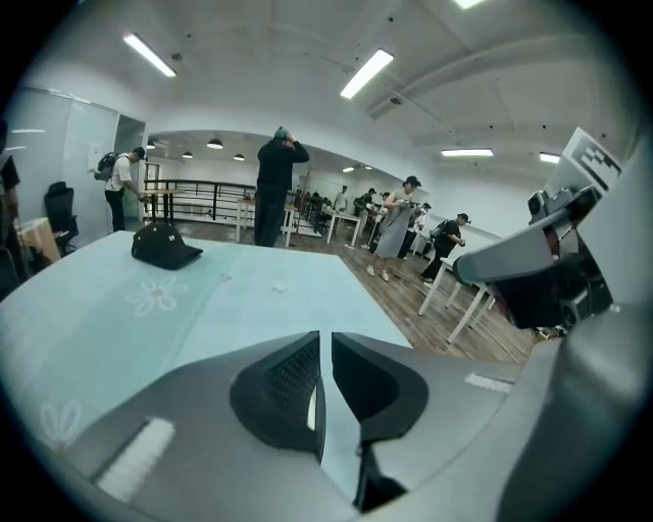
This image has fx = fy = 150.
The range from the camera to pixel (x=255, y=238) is 2.12 metres.
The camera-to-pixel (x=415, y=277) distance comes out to 2.93 metres.
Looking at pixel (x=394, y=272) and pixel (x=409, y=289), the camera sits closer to pixel (x=409, y=289).
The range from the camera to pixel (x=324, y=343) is 0.30 metres.
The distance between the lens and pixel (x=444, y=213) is 4.17 metres.
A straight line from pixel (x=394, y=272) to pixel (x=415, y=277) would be 0.53 metres long.
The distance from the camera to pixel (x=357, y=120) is 3.02 metres.
